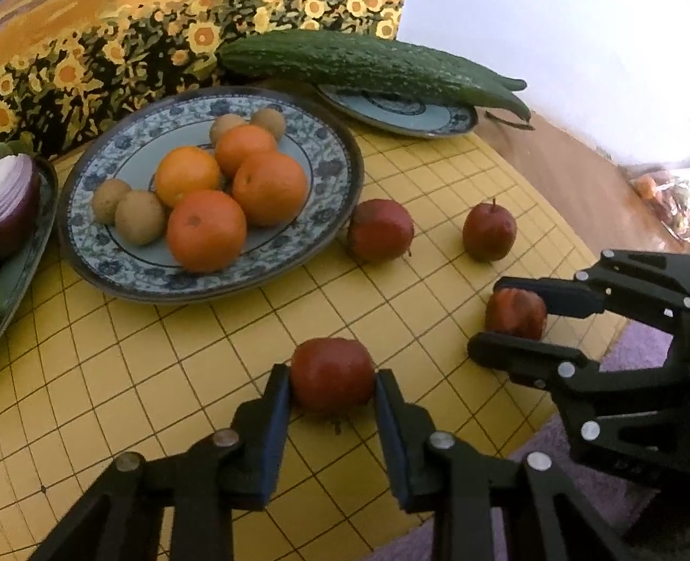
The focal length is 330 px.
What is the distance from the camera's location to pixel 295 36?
19.4cm

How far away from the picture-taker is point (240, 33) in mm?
205

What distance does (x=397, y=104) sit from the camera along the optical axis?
24.7 centimetres

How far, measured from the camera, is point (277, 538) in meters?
0.093

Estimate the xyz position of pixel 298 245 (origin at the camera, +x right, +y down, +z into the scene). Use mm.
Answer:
(-21, -15, 144)

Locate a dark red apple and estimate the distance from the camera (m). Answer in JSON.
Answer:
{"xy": [333, 374], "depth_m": 0.103}

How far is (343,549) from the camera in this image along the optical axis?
0.094 metres

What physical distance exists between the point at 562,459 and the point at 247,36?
35.9 centimetres

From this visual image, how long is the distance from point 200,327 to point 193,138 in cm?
13.2

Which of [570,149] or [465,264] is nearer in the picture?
[465,264]

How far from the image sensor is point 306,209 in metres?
0.163

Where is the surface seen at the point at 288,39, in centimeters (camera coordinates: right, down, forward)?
(-3.7, -17.3, 18.6)

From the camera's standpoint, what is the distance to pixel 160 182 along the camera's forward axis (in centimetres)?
12.8

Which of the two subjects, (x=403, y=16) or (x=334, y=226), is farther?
(x=403, y=16)

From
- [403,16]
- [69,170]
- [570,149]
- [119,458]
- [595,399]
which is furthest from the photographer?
[570,149]

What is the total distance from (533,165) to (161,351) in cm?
32.6

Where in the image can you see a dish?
[6,302]

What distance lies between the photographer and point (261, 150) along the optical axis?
0.489 feet

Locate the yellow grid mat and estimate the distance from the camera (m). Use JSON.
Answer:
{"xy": [140, 371], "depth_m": 0.115}

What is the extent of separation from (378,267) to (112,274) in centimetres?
12.7
